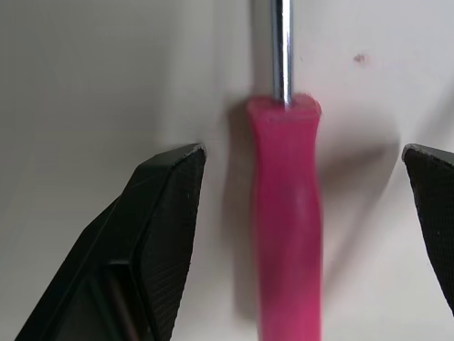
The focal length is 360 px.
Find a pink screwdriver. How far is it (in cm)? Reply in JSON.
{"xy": [284, 119], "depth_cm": 8.9}
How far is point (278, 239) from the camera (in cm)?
9.6
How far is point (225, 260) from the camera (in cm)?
10.7
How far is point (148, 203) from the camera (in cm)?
6.6
